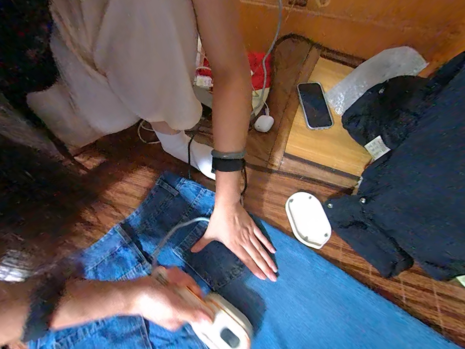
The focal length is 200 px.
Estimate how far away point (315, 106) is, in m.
0.570
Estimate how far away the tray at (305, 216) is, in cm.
47.5
